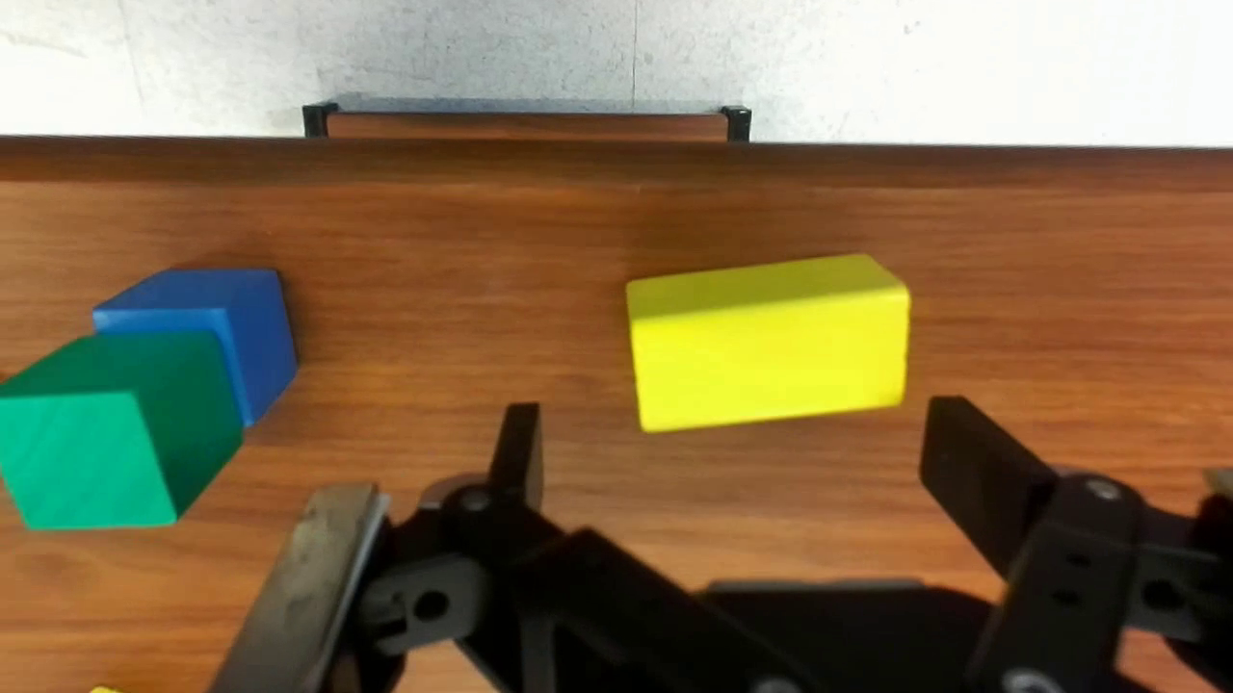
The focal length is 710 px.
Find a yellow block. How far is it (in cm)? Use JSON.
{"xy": [772, 338], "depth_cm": 15.5}
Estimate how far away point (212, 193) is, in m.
0.169
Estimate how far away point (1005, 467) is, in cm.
12.9
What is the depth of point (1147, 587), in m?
0.114
